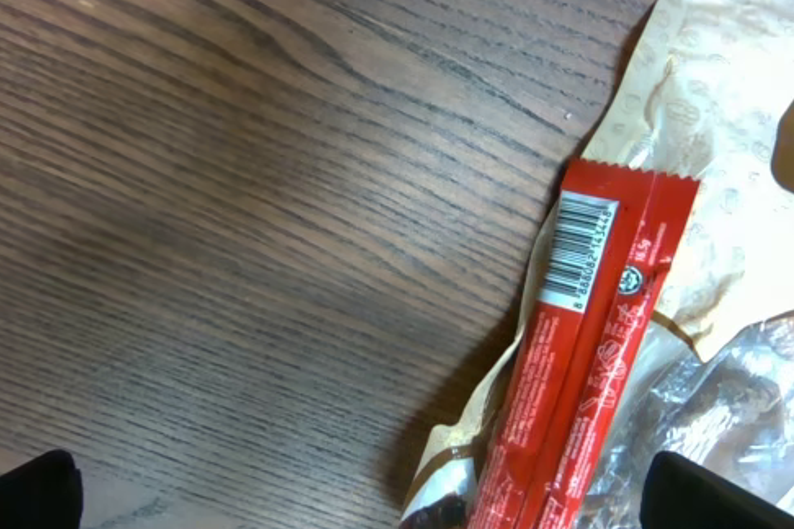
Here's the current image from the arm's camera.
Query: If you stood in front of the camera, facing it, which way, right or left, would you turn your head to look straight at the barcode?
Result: left
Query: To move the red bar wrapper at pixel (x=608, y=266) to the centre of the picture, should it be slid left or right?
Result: left
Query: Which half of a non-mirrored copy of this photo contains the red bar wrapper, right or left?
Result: right
